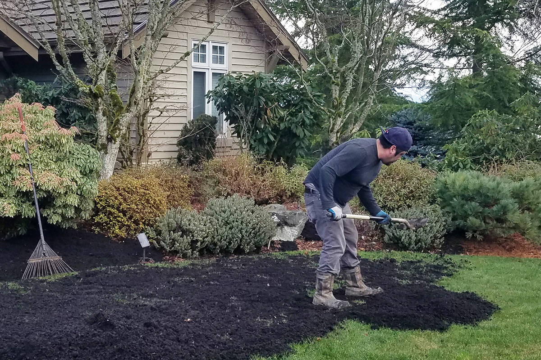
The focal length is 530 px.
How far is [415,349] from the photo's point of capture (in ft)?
13.9

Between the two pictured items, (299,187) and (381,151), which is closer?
(381,151)

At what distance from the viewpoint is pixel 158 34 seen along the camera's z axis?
9.02 metres

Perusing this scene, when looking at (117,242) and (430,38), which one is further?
(430,38)

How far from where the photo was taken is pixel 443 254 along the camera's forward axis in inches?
311

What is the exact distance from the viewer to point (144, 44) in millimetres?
8930

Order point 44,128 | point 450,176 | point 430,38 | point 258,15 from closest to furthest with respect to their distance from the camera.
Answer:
point 44,128
point 450,176
point 258,15
point 430,38

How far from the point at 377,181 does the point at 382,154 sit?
455 cm

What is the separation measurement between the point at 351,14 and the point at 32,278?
1055 cm

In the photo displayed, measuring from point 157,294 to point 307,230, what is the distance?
383 cm

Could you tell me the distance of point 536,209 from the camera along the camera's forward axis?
8195 mm

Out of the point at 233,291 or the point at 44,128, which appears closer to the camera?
the point at 233,291

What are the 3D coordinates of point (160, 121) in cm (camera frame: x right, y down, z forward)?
(-239, -128, 1156)

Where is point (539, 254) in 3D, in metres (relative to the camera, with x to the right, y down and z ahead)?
(4.06, 1.12, 8.03)

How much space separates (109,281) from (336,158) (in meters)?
2.90

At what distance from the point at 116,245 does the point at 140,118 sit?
3.87 metres

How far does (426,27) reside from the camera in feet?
51.5

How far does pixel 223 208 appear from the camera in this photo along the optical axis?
768 centimetres

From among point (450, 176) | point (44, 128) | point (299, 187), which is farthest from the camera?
point (299, 187)

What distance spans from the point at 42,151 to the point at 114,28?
15.4 feet

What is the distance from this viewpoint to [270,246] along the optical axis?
8141 mm

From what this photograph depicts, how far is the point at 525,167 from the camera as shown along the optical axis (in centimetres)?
976

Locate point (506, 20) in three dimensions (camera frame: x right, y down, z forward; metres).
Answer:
(8.07, -5.47, 18.20)
